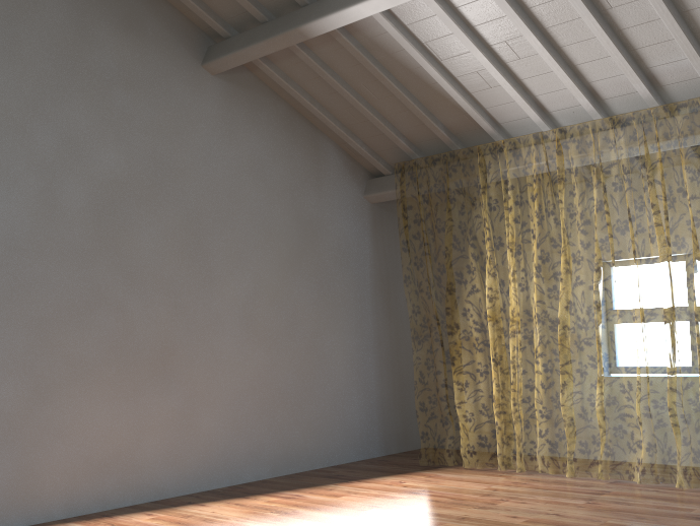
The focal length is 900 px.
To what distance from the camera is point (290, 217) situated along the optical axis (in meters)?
7.55

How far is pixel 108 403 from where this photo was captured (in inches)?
242

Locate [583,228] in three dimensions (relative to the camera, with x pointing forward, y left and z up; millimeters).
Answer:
(15445, -3983, 575)

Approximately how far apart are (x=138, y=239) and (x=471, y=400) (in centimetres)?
1171

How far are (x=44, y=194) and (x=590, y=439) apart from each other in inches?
450

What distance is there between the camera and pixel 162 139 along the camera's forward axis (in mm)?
6675

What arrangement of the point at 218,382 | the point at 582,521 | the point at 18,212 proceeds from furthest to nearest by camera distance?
1. the point at 218,382
2. the point at 18,212
3. the point at 582,521

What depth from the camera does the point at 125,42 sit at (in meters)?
6.52

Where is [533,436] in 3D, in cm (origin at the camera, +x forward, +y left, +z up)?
(1578, -322, -304)

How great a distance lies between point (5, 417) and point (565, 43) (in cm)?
438

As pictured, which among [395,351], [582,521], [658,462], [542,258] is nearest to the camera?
[582,521]

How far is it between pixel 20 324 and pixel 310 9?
2.87m

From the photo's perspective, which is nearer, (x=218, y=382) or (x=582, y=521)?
(x=582, y=521)

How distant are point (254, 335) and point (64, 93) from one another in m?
2.33

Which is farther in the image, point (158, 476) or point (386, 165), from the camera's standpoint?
point (386, 165)

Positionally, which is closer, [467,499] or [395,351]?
[467,499]

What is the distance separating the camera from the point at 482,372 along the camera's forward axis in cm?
1699

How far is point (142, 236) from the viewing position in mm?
6471

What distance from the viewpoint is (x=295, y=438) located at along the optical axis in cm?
737

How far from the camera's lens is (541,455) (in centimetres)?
1517

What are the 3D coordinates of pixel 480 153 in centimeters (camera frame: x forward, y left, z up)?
(2569, -369, 308)

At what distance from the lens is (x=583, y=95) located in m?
6.41

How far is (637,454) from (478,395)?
4.06 m
